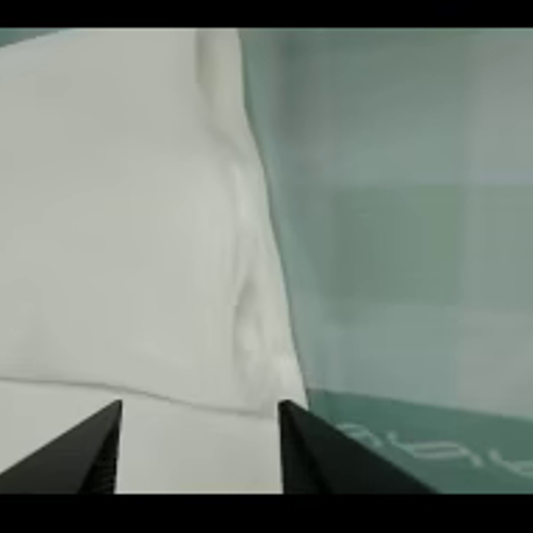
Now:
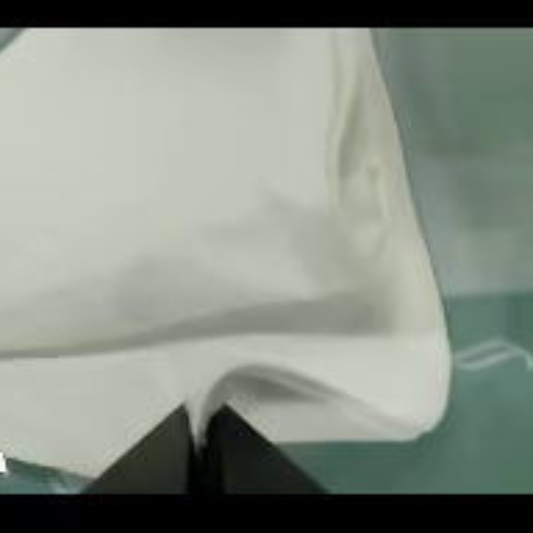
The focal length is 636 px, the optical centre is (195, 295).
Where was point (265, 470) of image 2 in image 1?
on the gripper
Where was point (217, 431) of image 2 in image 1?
on the gripper
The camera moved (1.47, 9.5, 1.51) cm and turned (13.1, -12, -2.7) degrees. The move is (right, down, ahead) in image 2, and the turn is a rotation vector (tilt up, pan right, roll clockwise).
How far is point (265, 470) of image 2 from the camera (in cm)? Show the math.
In image 1: it moves with the camera, so can't triangulate
Depth ~ 14.2 cm
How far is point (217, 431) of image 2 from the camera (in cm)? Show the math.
In image 1: it moves with the camera, so can't triangulate
Depth ~ 16.8 cm
